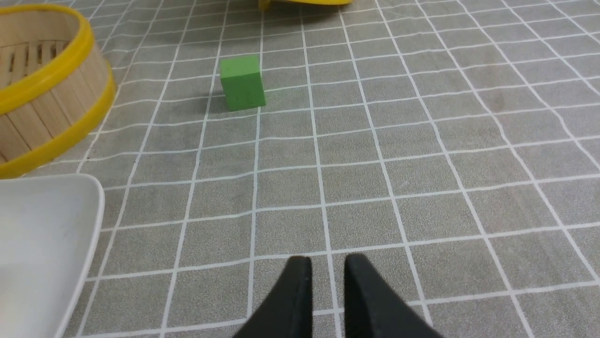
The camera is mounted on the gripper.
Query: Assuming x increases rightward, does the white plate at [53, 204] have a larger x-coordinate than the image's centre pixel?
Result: no
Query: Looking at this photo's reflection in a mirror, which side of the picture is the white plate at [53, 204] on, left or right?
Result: right
